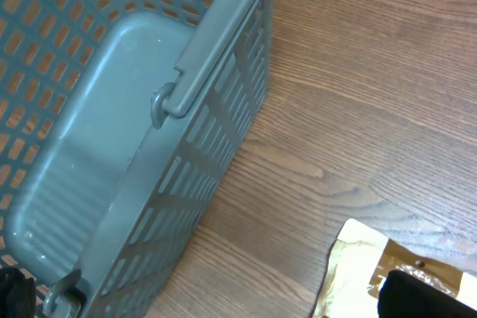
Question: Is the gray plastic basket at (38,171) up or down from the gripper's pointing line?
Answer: Move the gripper down.

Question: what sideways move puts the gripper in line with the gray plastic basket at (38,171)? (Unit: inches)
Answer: Roughly 8.4 inches left.

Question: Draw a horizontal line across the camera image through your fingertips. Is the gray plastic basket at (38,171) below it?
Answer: No.

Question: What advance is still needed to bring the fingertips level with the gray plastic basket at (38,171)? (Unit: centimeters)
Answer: Roughly 34.6 centimeters ahead of the tips.

